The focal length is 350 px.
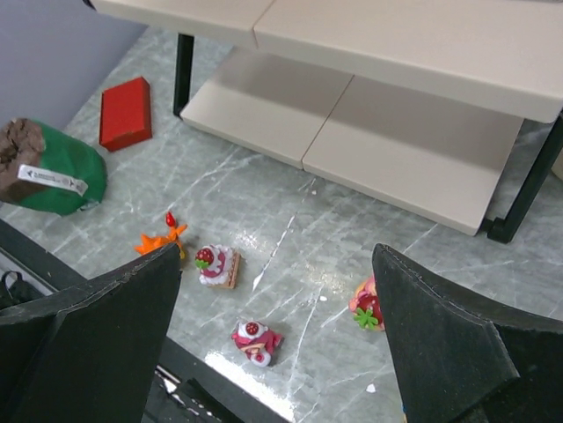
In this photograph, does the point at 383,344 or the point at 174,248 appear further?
the point at 383,344

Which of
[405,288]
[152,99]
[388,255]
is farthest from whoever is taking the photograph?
[152,99]

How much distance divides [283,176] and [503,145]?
0.915 feet

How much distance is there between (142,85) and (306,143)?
347 mm

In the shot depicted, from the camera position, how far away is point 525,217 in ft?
1.30

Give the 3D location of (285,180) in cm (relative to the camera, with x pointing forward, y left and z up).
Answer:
(49.3, 0.3, 4.2)

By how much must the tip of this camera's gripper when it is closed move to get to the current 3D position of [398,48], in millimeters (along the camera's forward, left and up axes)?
(94, -84, 133)

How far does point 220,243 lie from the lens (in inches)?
18.74

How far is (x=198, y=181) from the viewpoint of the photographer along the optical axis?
0.53 meters

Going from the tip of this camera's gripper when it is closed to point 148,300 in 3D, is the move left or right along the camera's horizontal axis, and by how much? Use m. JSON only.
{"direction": "left", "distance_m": 0.042}

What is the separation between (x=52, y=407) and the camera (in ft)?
0.24

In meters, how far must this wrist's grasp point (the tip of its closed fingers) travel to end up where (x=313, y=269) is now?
0.29

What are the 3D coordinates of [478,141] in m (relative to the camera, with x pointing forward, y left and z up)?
(0.419, -0.233, 0.083)

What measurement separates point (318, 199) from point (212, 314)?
7.94 inches

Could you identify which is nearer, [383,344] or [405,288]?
[405,288]

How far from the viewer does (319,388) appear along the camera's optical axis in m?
0.37

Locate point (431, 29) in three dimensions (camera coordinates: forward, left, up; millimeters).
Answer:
(245, -103, 128)

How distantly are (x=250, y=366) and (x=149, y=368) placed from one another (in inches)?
12.28

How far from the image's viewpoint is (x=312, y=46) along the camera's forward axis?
0.878ft

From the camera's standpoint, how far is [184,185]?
533mm

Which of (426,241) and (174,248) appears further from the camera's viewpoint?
(426,241)

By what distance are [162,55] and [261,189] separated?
1.279 ft

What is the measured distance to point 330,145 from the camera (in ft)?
1.53

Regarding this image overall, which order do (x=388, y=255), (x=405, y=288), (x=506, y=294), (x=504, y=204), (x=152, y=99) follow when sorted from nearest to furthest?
(x=405, y=288)
(x=388, y=255)
(x=506, y=294)
(x=504, y=204)
(x=152, y=99)

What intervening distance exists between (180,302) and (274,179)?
0.21 m

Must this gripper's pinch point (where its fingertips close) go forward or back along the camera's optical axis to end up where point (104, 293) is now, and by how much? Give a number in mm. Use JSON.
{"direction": "back", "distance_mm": 59}

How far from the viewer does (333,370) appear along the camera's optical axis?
378 millimetres
